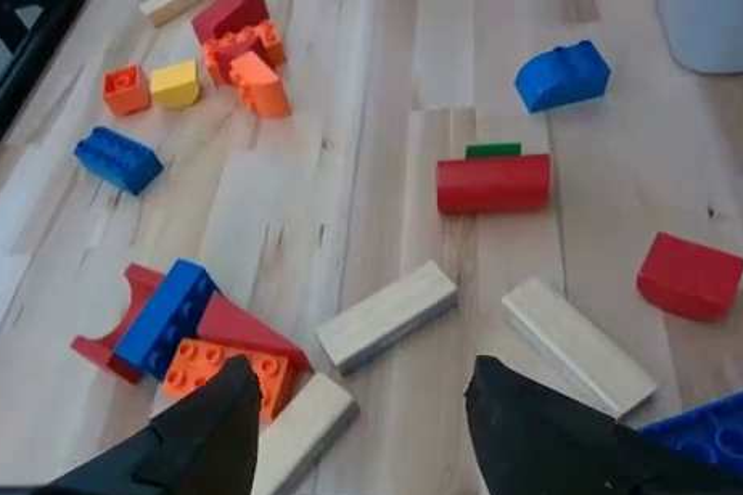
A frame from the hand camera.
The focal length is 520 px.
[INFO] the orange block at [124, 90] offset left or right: left: 0.165 m
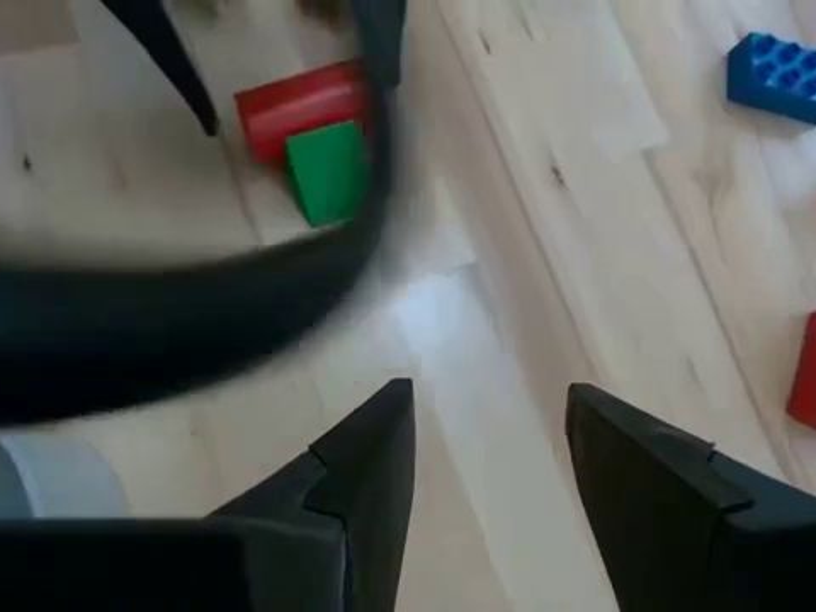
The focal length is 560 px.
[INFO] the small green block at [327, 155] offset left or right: left: 0.061 m
